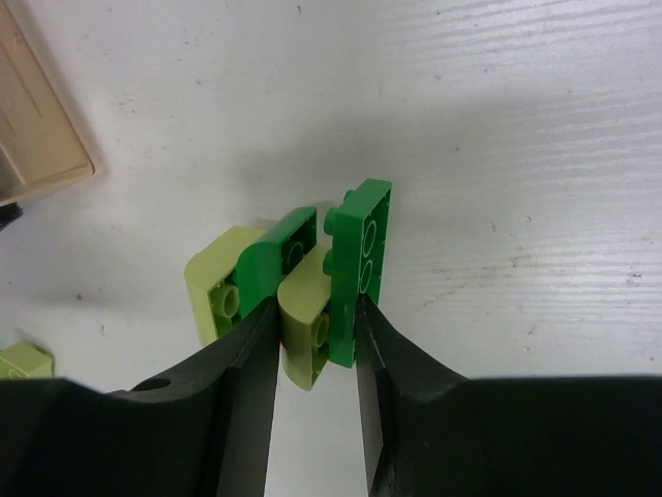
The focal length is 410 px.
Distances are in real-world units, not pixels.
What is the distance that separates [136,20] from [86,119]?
6.5 centimetres

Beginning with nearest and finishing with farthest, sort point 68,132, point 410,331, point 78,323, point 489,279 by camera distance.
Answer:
point 489,279 < point 410,331 < point 68,132 < point 78,323

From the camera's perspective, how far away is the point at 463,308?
190mm

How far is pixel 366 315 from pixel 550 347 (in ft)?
0.365

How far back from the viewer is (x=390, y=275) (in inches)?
7.75

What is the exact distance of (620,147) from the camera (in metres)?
0.146

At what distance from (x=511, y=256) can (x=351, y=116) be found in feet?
0.298

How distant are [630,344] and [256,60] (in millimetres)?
202

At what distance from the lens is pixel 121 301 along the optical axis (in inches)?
10.67

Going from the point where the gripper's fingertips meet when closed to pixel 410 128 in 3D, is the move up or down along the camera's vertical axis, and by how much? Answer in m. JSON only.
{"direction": "up", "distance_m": 0.070}

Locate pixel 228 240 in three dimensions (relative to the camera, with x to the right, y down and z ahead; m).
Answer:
(-0.041, -0.004, 0.161)

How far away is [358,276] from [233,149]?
0.353 feet

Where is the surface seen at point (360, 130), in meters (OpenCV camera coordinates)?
(0.012, -0.052, 0.176)

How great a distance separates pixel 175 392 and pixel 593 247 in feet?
0.534

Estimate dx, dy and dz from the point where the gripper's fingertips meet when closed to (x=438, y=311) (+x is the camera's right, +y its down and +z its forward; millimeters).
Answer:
(55, 9, 46)

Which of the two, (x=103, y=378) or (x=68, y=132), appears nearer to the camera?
(x=68, y=132)

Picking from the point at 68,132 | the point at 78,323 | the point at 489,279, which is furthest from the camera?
the point at 78,323

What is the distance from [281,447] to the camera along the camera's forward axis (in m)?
0.271

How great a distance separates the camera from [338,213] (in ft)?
0.397

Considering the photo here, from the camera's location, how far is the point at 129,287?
26.3 centimetres

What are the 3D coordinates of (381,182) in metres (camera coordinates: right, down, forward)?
(0.018, -0.025, 0.151)

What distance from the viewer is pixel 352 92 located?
0.171m

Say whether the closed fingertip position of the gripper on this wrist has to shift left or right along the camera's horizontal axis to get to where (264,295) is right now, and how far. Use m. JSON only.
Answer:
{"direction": "left", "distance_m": 0.019}

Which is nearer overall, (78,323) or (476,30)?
(476,30)

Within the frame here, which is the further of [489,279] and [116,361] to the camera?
[116,361]

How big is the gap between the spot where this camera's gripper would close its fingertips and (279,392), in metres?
0.126

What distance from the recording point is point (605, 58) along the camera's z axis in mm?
138
